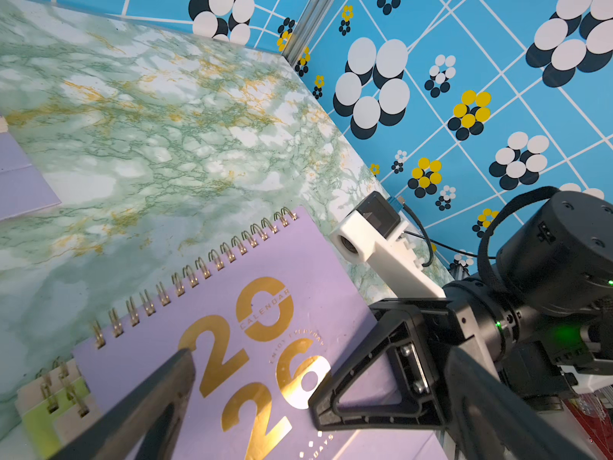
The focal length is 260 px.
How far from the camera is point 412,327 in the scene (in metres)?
0.168

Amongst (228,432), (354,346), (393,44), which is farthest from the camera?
(393,44)

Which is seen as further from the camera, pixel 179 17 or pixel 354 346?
pixel 179 17

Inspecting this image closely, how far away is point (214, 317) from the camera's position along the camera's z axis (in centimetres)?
15.6

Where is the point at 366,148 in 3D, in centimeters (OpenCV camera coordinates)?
(17.3, -22.1, 72.4)

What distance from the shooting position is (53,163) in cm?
23.9

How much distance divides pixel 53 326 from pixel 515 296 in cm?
33.6

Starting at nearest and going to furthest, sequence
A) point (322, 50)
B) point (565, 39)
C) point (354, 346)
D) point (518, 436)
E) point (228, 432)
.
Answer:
point (518, 436) → point (228, 432) → point (354, 346) → point (565, 39) → point (322, 50)

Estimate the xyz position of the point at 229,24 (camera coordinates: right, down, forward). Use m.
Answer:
(-0.168, -0.422, 0.548)

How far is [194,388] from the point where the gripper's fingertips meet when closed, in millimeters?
85

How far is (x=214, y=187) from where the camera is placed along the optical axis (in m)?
0.334

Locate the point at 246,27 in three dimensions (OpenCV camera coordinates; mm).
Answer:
(-138, -442, 580)

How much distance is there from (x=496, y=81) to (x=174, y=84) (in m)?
0.619

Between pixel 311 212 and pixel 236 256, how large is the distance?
0.266m

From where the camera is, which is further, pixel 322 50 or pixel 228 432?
pixel 322 50

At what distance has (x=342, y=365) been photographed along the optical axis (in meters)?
0.171

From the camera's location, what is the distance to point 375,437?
16.7cm

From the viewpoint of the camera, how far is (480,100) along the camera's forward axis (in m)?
0.542

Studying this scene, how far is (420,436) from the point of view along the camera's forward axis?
0.567ft

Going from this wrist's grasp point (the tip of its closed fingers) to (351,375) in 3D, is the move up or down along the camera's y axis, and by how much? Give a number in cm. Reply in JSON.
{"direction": "down", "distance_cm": 4.0}

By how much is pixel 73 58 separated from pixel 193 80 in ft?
0.483

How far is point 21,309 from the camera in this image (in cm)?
18.9

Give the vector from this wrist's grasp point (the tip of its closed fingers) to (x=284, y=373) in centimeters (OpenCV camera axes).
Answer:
(-1.7, 3.5, 6.3)

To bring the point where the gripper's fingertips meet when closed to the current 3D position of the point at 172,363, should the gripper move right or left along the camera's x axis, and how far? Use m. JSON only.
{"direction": "left", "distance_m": 0.047}

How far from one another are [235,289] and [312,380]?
0.235ft

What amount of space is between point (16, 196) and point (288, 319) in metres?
0.235

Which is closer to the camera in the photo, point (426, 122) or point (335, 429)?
point (335, 429)
